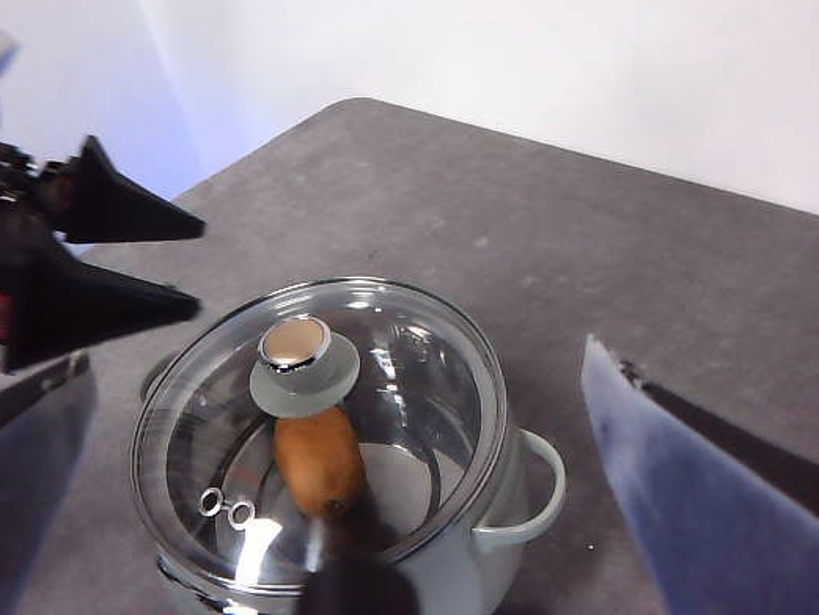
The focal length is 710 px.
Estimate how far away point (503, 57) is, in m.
0.876
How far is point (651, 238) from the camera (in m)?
0.710
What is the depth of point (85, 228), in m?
0.390
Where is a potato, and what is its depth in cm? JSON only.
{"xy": [316, 461], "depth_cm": 45.5}
